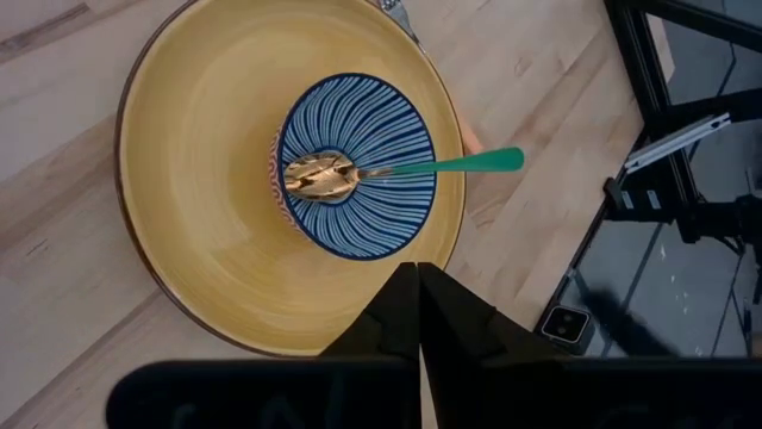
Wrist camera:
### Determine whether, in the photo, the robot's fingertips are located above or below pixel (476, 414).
In the photo, the robot's fingertips are above pixel (476, 414).

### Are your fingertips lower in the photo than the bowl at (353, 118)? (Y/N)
Y.

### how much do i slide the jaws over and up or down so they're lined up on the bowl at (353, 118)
For the TCP to aim directly at the bowl at (353, 118), the required in-plane correction is 3.3 cm left and 2.8 cm up.

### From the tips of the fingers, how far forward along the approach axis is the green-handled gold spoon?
Measured along the approach axis, the fingertips are short of the green-handled gold spoon by 17.8 cm.

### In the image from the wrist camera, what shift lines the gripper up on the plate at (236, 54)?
Depth aside, aligning with the plate at (236, 54) needs a move of 10.9 cm left and 7.1 cm up.

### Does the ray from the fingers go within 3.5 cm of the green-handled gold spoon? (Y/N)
N

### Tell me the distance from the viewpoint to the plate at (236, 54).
The range from the camera to the plate at (236, 54) is 25.6 cm.

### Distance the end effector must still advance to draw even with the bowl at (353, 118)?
The approach depth from the fingertips to the bowl at (353, 118) is about 19.0 cm.

